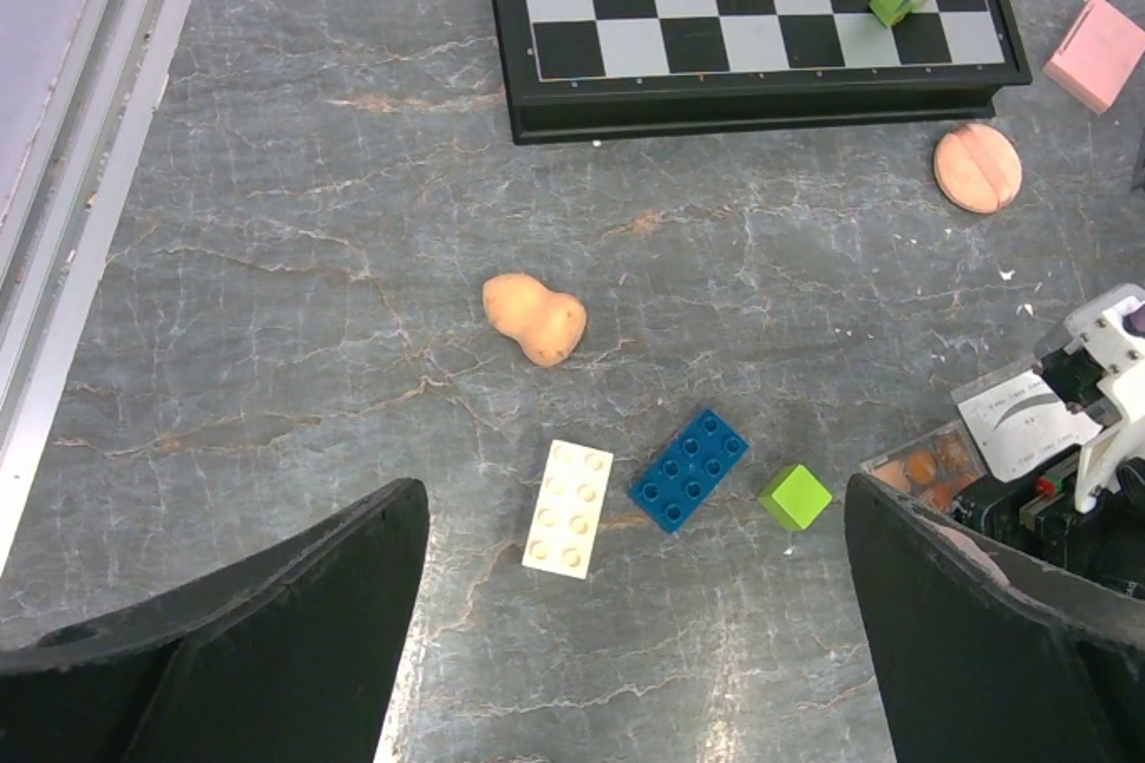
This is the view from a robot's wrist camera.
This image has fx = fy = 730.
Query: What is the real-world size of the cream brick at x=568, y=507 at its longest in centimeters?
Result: 6.4 centimetres
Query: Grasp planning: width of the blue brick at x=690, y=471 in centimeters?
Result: 3.3 centimetres
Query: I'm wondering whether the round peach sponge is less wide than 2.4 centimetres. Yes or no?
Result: no
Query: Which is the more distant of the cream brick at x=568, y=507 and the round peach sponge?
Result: the round peach sponge
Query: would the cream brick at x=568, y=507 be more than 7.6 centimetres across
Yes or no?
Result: no
